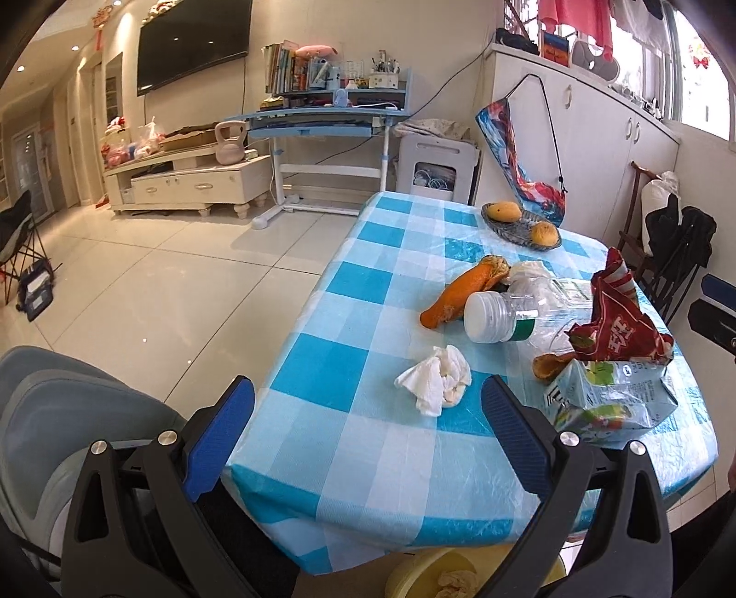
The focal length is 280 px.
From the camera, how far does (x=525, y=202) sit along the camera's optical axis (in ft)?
3.535

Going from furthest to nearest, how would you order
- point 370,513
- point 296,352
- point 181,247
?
point 181,247 → point 296,352 → point 370,513

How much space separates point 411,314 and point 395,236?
0.151m

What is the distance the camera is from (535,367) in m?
0.185

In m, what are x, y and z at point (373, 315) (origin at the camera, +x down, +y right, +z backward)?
(0.013, 0.006, -0.238)

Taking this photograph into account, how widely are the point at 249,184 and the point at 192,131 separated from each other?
63.1 cm

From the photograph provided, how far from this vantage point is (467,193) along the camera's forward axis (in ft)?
3.954

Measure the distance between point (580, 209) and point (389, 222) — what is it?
128.0cm

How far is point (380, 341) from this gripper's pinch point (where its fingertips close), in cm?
8.6

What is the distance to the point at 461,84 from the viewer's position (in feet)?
3.481

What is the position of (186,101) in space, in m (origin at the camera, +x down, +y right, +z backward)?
(-1.404, -1.280, -1.332)

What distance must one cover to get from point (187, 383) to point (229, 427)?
28.57 inches

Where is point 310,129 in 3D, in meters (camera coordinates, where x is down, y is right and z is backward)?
(-0.673, -0.223, -0.969)

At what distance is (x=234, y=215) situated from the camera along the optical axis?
146.3 cm

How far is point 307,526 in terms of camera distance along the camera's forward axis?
12.8cm

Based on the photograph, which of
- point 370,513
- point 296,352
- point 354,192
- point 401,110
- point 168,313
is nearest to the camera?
point 370,513

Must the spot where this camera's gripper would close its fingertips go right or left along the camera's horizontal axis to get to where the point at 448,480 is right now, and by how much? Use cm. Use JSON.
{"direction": "right", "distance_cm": 4.6}

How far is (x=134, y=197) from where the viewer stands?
1.464 metres

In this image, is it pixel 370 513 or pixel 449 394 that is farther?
pixel 449 394

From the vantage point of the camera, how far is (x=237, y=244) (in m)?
1.200

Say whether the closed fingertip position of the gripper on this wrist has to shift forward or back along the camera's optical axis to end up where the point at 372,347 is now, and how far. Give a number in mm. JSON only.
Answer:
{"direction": "forward", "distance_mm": 79}

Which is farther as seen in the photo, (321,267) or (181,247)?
(181,247)

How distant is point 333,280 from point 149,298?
1.033 metres

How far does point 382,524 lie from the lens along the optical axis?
11.2 centimetres

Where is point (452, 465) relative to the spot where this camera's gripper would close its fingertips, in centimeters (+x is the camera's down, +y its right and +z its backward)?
(6.1, 5.0, -0.7)

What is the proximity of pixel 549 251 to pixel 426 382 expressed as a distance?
1.127 feet
